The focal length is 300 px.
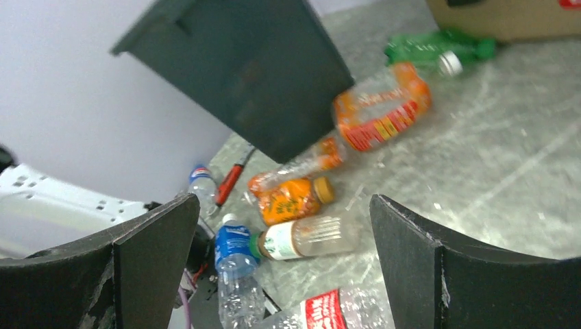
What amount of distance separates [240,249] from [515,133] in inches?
16.01

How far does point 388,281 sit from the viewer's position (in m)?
0.121

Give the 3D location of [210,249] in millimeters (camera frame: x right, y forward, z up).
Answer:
(-165, 575, -168)

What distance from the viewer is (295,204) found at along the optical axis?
17.94 inches

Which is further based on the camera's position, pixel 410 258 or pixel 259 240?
pixel 259 240

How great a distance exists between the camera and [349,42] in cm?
73.3

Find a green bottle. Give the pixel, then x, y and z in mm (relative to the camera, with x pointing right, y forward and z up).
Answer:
(425, 47), at (204, 463, 181)

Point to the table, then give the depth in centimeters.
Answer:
(521, 171), 32.5 centimeters

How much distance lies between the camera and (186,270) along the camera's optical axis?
0.571 m

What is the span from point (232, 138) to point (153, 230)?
2.424 ft

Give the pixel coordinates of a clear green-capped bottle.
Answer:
[311, 237]

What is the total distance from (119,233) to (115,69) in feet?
2.352

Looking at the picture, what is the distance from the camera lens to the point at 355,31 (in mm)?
744

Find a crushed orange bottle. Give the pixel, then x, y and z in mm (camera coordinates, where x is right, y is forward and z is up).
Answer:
(380, 113), at (126, 443, 74)

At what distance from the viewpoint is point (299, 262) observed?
441 mm

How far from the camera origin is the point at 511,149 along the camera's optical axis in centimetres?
34.6

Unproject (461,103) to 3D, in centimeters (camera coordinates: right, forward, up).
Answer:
(23.9, 42.5, 8.6)

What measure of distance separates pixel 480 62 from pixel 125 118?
73.5 centimetres

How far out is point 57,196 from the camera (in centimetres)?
43.2

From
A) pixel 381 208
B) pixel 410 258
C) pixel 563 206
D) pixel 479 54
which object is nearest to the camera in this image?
pixel 410 258

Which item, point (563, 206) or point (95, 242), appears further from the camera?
point (563, 206)
